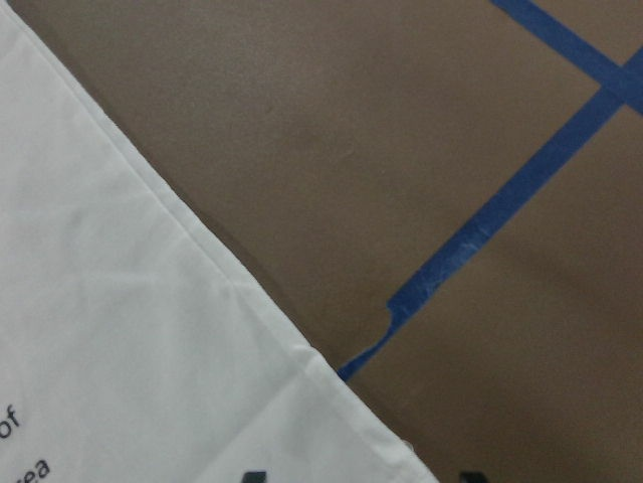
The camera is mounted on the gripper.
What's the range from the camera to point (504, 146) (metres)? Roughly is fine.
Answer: About 0.17 metres.
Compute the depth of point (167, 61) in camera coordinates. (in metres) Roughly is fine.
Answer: Close to 0.21 metres.
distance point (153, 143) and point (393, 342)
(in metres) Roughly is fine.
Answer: About 0.13 metres apart.
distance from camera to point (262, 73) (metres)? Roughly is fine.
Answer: Approximately 0.20 metres.
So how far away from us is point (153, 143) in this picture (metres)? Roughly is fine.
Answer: Roughly 0.20 metres from the viewpoint.
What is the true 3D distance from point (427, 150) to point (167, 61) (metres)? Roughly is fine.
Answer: I get 0.12 metres.
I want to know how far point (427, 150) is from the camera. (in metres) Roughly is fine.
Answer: 0.18 metres, roughly.
